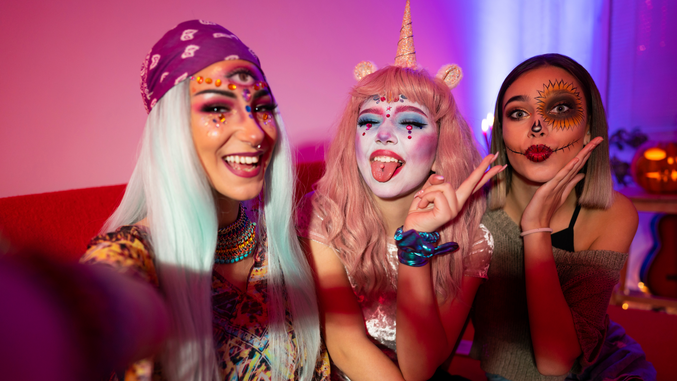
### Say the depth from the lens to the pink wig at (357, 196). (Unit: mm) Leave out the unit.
843

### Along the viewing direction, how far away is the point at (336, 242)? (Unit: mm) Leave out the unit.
812

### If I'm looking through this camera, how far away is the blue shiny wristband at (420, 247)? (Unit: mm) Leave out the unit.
747

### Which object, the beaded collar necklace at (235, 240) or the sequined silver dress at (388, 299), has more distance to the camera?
sequined silver dress

